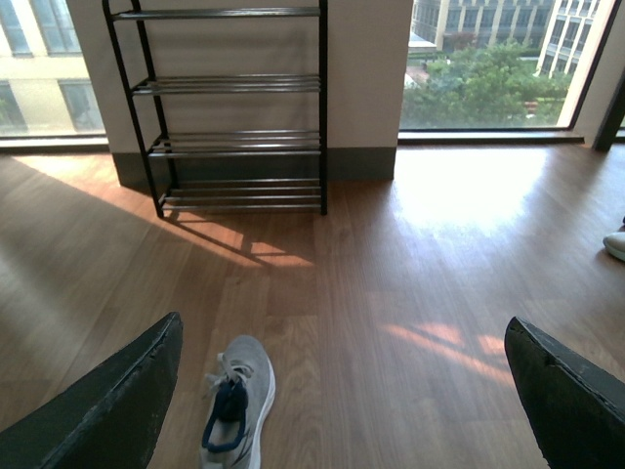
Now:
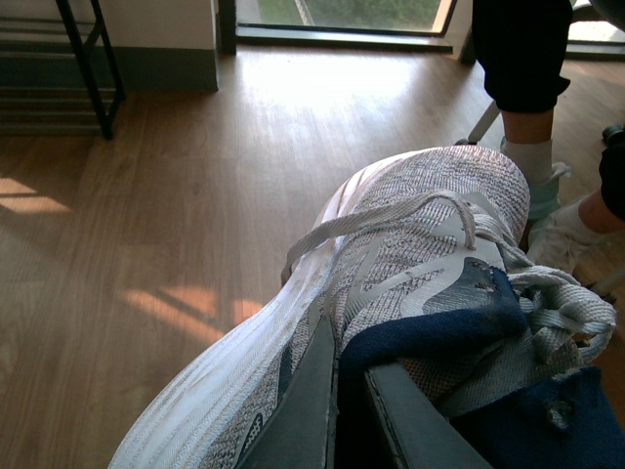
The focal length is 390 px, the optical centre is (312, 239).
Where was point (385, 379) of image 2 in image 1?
on the gripper
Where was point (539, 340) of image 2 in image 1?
on the gripper
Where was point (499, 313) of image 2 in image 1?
on the gripper
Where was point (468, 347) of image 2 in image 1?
on the gripper
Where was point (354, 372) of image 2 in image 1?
on the gripper
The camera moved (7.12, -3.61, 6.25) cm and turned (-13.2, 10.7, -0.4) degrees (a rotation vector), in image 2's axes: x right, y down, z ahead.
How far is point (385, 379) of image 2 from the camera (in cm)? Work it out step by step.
In image 1: it moves with the camera, so can't triangulate
Depth by eye: about 7.3 cm
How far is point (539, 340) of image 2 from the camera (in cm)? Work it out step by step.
In image 1: it moves with the camera, so can't triangulate
Depth by eye: about 9.7 cm
